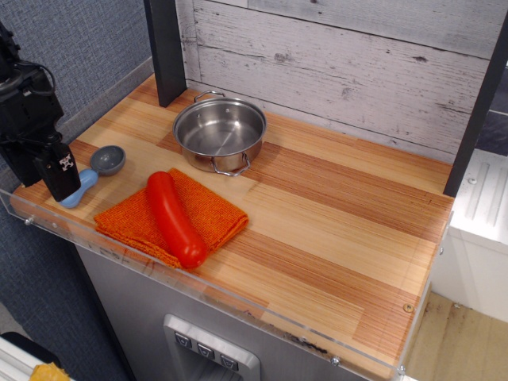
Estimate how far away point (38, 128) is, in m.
0.414
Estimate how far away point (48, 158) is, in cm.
40.2
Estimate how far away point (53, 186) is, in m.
0.418
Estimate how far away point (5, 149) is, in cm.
43.9
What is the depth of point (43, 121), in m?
0.418
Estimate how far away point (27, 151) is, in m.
0.430
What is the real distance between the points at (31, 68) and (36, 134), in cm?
5.6
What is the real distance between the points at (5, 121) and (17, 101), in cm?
2.1
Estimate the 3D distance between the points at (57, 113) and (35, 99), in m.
0.024
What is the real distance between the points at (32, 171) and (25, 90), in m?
0.096
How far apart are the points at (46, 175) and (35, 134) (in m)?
0.036
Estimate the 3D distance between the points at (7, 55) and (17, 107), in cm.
4.1
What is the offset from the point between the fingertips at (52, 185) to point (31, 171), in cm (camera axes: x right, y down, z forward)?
-2.4, -1.3, 0.7
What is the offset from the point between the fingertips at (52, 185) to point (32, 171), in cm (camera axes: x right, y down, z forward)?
-2.3, -1.4, 0.8
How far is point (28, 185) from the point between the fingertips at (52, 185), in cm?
2.9
